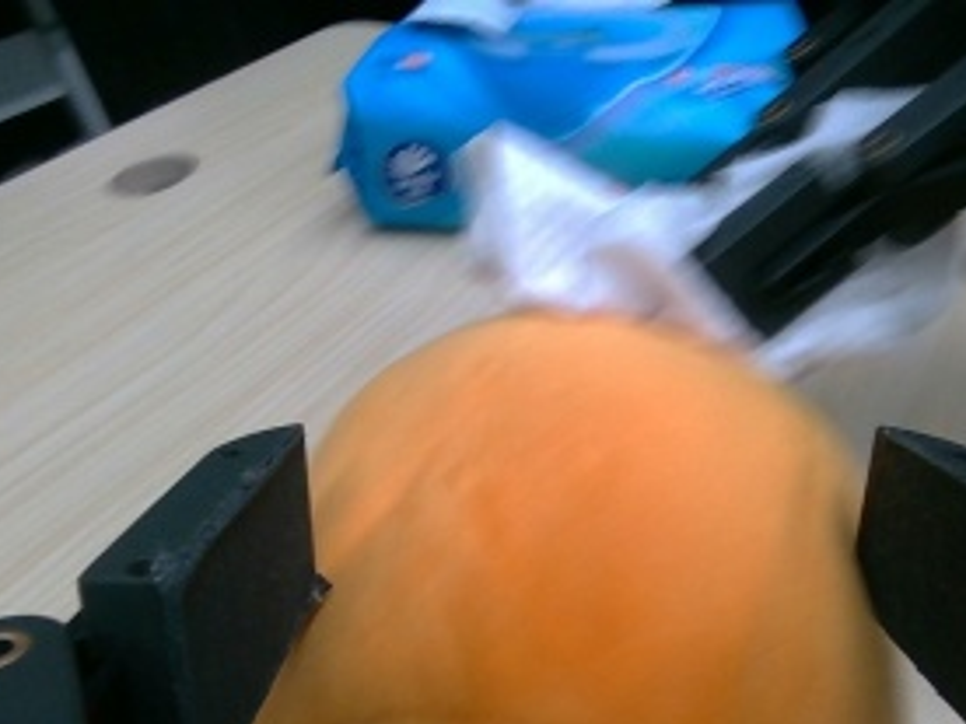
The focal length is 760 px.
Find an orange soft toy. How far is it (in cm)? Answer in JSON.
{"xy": [586, 666], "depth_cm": 8.4}
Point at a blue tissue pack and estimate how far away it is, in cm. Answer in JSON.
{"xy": [645, 85], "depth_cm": 30.0}
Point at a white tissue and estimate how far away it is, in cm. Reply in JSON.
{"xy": [582, 243], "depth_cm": 13.6}
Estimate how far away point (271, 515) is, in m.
0.083
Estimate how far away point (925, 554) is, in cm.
8.6
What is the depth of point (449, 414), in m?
0.107
